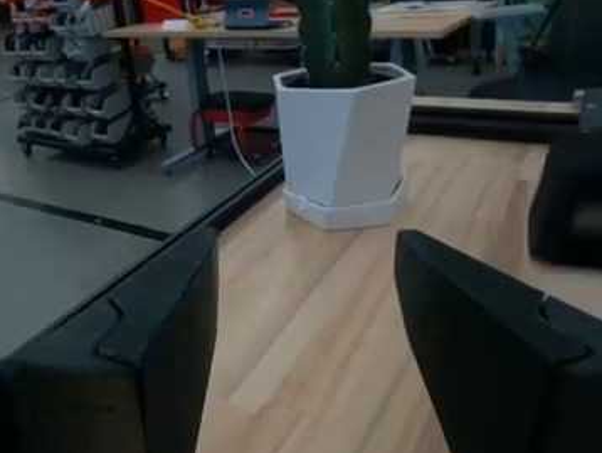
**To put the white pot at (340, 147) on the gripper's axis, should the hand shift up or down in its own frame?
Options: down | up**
down

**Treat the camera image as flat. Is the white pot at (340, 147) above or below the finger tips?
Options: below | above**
above

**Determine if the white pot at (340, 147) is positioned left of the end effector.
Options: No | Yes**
No

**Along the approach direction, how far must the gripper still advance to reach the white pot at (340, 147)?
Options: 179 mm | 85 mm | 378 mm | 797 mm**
378 mm

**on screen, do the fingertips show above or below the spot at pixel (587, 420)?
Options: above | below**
above

